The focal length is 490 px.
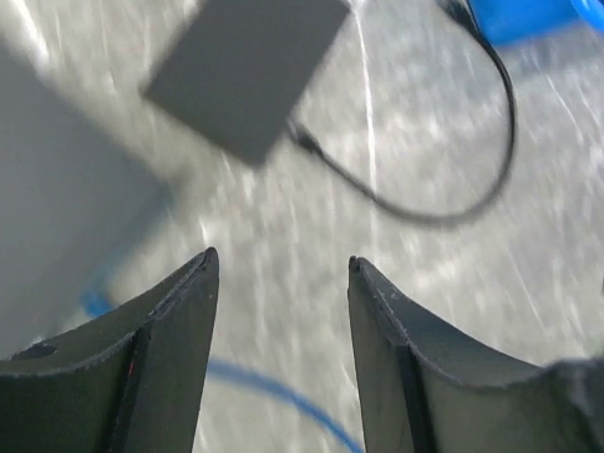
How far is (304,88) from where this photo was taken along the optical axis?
1.202ft

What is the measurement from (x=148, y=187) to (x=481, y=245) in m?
0.313

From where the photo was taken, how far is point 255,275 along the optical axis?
1.203ft

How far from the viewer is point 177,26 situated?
0.354m

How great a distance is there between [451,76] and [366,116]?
0.358 feet

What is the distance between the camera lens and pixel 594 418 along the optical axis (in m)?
0.032

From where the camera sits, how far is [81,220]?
0.919 feet

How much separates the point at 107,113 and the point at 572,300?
1.565 ft

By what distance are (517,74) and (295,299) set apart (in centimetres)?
33.6

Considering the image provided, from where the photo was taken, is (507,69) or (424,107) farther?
(507,69)

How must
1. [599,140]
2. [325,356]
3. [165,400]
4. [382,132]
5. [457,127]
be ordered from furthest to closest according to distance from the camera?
[599,140], [457,127], [382,132], [325,356], [165,400]

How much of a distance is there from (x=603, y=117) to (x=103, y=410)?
0.632 meters

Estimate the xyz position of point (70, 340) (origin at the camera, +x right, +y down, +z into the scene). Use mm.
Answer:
(-39, 19, 83)

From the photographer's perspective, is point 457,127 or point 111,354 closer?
point 111,354

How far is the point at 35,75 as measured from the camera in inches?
10.80

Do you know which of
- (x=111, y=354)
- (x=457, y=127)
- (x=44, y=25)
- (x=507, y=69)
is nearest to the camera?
(x=111, y=354)

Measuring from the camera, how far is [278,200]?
0.378 meters

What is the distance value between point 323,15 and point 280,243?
0.597ft

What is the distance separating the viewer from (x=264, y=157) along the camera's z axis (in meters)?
0.351

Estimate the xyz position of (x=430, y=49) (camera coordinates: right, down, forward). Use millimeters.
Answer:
(121, -167, 452)

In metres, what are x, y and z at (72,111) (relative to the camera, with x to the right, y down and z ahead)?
(-0.134, -0.067, 0.281)

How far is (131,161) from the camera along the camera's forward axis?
29.3 centimetres
